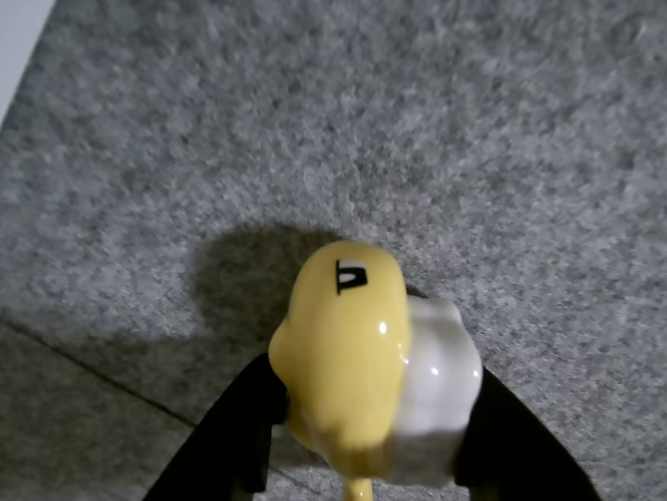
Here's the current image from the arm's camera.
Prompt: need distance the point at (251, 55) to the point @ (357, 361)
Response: 0.112 m

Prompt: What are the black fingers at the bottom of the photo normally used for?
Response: They are used for gripping and holding objects.

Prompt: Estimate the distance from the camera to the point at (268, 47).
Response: 0.101 m

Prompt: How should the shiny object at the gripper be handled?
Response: Grip it gently, as it may be slippery.

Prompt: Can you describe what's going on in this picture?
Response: A glossy yellow and white object with a small black and white mark sits between two black gripper fingers. Beneath it is a speckled grey surface with a dark line across the lower left, and a soft shadow falls to the object's left.

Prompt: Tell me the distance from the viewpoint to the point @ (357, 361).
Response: 0.074 m

